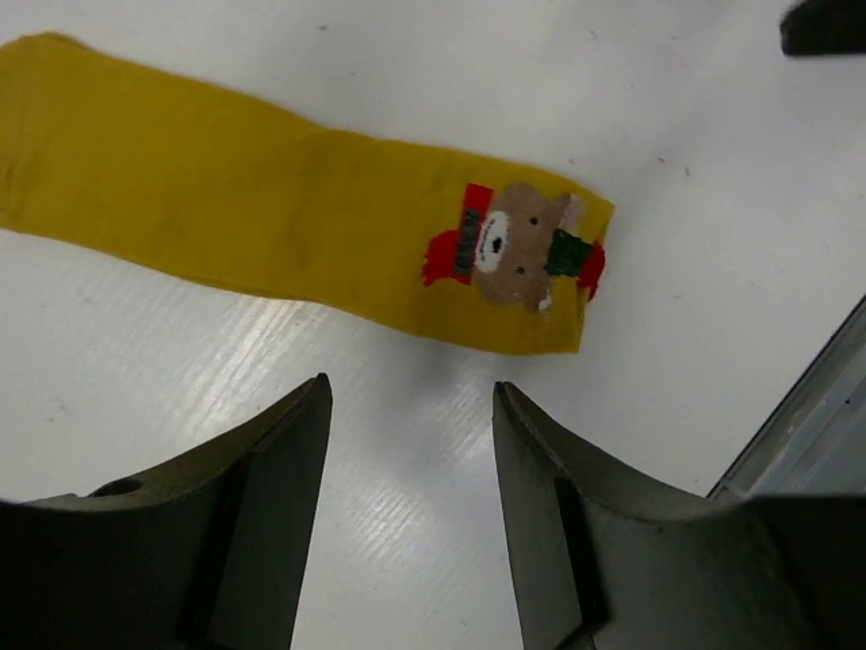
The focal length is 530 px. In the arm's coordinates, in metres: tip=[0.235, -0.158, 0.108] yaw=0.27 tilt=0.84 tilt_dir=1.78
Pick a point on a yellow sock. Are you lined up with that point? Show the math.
Yellow sock: at (196, 182)
Going straight down, the gripper lands at: (406, 358)
Error right in the picture ≈ -0.091 m
Error up in the picture ≈ 0.077 m
Picture right, in the arm's axes = (cos(yaw), sin(yaw)) = (cos(0.27), sin(0.27)) = (0.964, 0.267)
Picture up, in the arm's axes = (-sin(yaw), cos(yaw)) = (-0.267, 0.964)
Move = error right × picture right + error up × picture up = -0.091 × (0.964, 0.267) + 0.077 × (-0.267, 0.964) = (-0.108, 0.050) m
New position = tip + move = (0.235, -0.158) + (-0.108, 0.050) = (0.127, -0.108) m
Length of the move = √((-0.108)² + 0.050²) = 0.119 m
Lined up (within 0.02 m)? 0.119 ≥ 0.02, so no
